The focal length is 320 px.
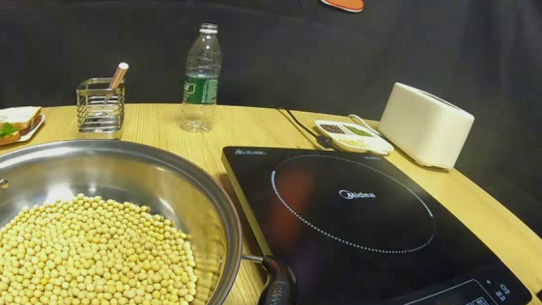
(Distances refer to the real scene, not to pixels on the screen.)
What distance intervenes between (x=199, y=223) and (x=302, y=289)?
0.110 metres

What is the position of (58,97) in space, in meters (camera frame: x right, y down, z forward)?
(-0.568, -0.203, 0.694)

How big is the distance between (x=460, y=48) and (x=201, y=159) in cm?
101.9

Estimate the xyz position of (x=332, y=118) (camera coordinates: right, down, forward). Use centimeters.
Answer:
(17.7, -11.5, 87.5)

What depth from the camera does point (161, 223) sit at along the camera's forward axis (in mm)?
269

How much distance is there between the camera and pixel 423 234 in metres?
0.301

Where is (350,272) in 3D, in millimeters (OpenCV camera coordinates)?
(67, 107, 227)

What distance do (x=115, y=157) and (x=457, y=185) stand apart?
65.4 cm

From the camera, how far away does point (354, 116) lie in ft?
2.948

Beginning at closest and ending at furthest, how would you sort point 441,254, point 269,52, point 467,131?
point 441,254 < point 467,131 < point 269,52

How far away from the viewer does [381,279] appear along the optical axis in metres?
0.224

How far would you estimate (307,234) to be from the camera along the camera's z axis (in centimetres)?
26.5

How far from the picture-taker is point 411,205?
35.9 cm

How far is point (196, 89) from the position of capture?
53.8 cm

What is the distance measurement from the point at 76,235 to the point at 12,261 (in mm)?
69

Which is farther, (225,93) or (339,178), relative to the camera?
(225,93)

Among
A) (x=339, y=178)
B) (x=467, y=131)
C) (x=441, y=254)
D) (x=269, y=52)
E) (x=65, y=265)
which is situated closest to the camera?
(x=65, y=265)

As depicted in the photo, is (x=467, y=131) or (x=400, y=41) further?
(x=400, y=41)

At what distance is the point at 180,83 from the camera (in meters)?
0.790

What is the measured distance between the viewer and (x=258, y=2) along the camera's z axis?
0.726 m

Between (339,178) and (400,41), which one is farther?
(400,41)

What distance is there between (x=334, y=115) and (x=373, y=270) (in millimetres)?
781

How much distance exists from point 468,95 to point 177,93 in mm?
954
